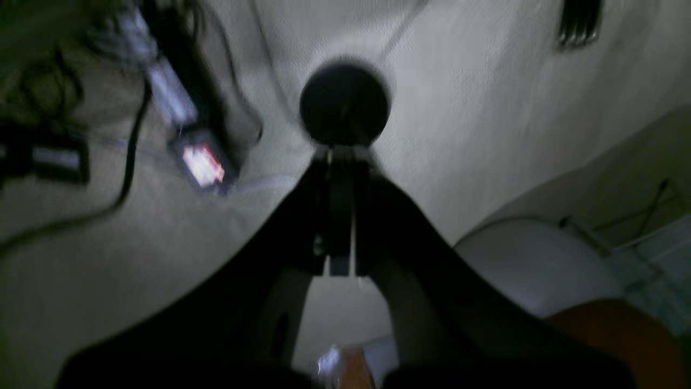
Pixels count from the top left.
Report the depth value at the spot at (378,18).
The camera is 57.4 centimetres from the spot at (378,18).
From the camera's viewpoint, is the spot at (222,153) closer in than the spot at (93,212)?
Yes
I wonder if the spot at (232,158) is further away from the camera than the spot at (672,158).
No
